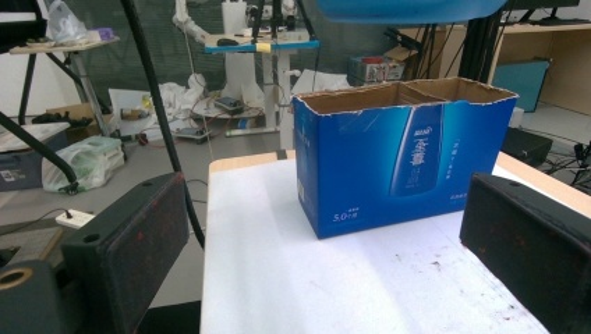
viewer distance to the point at (156, 21) - 10.2 ft
the point at (106, 14) distance from lens - 10.0 ft
the point at (166, 24) range from camera - 10.3 ft
the point at (56, 177) distance from viewpoint - 8.7 ft
sensor-to-point at (488, 191) distance - 0.3 ft
distance from camera to the point at (169, 259) - 0.3 ft
the point at (88, 169) camera distance - 8.9 ft
